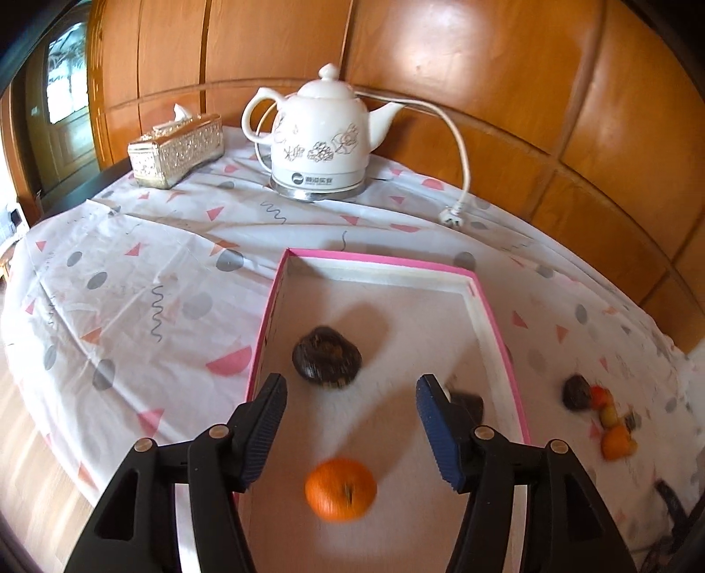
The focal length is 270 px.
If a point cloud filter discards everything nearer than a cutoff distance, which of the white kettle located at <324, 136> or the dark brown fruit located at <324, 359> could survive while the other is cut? the white kettle
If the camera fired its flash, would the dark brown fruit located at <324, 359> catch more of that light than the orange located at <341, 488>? no
